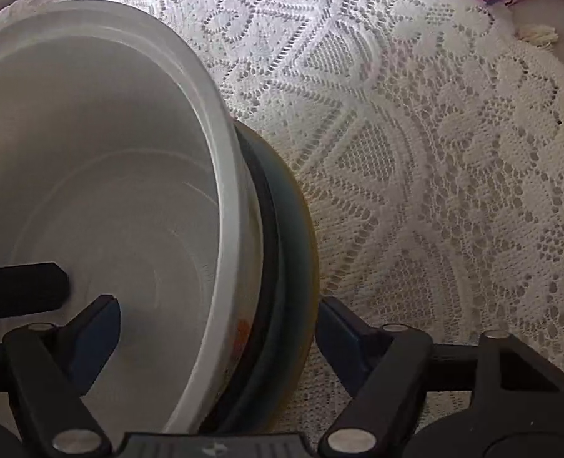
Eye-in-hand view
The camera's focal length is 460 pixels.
Estimate the camera's range to the spot at pixel x=49, y=48. (in millimeters) Answer in a sentence.

Relative to the camera, the spot at pixel x=49, y=48 sits at a depth of 114 millimetres.

Work out how far the spot at pixel x=195, y=400 is from the spot at pixel x=381, y=362. (in millimeters) Answer in a sentence.

Measured in 3D, the distance from the spot at pixel x=195, y=400 to the spot at pixel x=381, y=362 is 35 millimetres.

Camera-to-white bowl at x=59, y=173 range, in millimeters? Tell me briefly.

The depth of the white bowl at x=59, y=173 is 149 millimetres.

